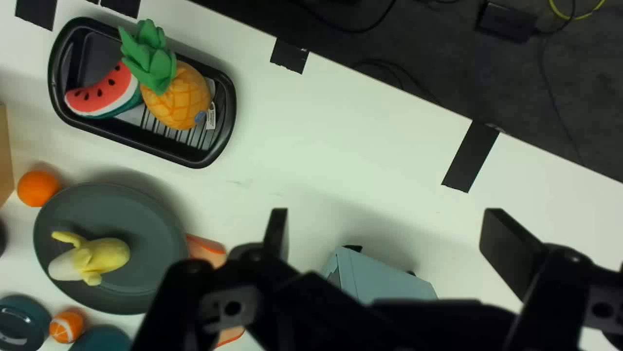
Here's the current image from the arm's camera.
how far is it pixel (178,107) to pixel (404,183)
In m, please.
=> 0.360 m
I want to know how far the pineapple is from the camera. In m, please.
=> 0.444 m
